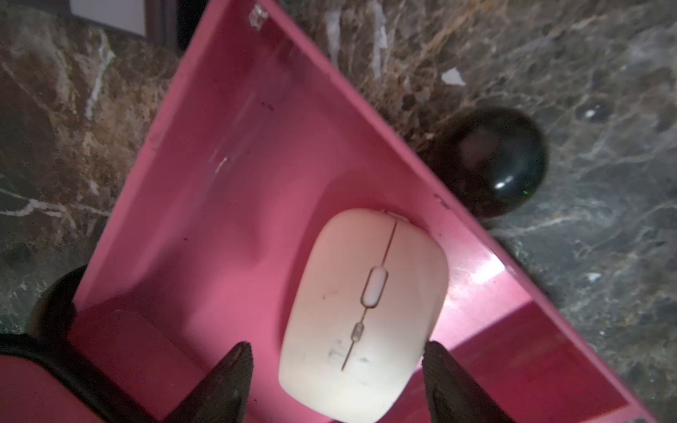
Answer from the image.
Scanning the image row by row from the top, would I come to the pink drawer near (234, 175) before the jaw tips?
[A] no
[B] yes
[B]
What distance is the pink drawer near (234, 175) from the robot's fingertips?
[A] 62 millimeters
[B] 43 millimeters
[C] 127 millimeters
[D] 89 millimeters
[D]
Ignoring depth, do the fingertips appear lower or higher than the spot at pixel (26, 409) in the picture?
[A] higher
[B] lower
[A]
